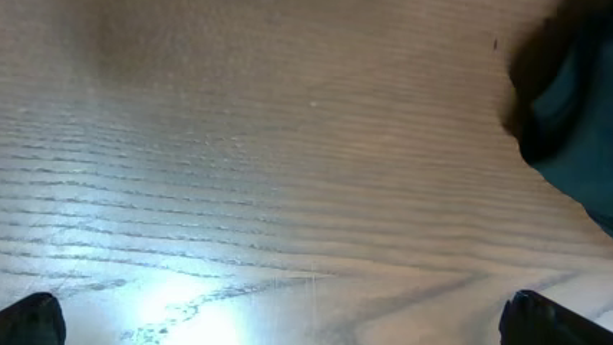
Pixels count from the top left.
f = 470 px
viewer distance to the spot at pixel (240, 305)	260mm
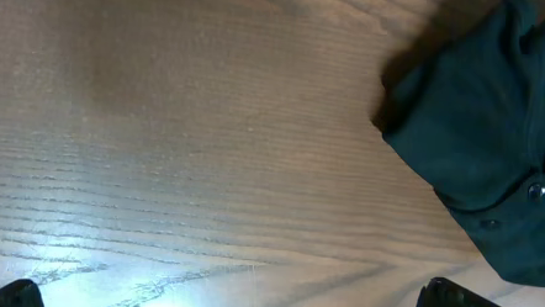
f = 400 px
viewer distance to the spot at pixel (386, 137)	306mm
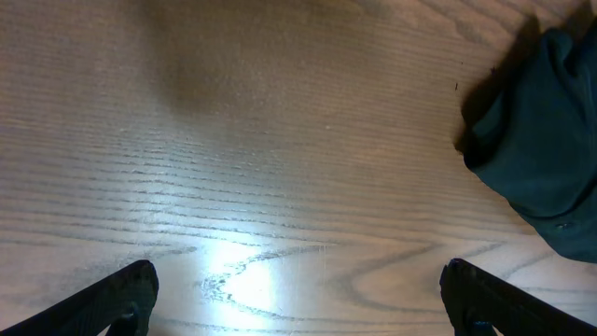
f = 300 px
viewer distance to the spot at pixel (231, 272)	237mm
